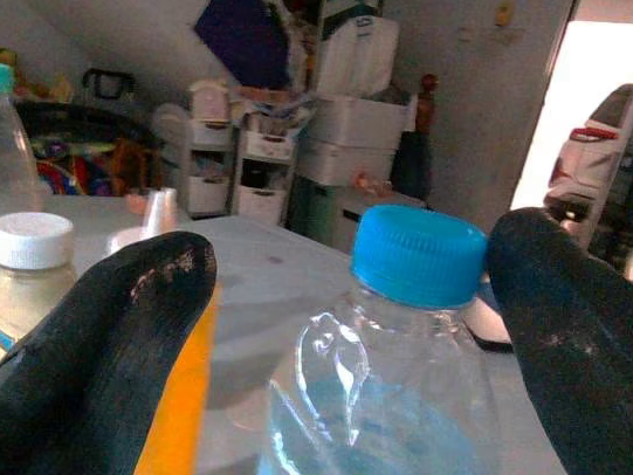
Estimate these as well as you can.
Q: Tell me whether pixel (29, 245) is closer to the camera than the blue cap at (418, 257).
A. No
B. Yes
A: A. No
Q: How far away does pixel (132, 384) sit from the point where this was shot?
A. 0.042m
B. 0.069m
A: B. 0.069m
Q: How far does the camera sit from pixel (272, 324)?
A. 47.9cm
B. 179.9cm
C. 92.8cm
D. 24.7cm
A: A. 47.9cm
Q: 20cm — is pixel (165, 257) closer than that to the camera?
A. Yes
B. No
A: A. Yes
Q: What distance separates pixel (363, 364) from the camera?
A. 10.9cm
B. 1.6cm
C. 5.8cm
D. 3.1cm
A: A. 10.9cm
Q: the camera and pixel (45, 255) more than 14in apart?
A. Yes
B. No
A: B. No
